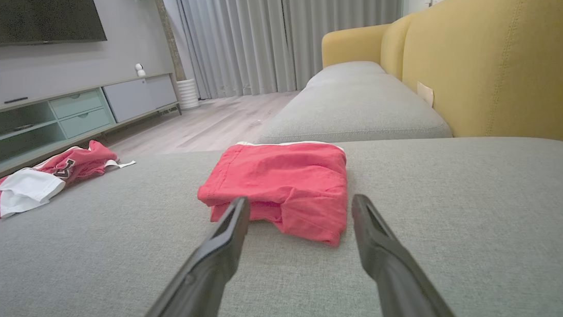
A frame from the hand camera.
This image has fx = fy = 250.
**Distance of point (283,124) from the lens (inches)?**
31.4

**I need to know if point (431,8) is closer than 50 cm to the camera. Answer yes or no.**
No

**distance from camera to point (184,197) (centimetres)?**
36.0

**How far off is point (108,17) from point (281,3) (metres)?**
2.078

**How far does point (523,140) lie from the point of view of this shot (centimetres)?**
41.8

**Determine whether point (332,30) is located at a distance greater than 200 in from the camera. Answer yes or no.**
No

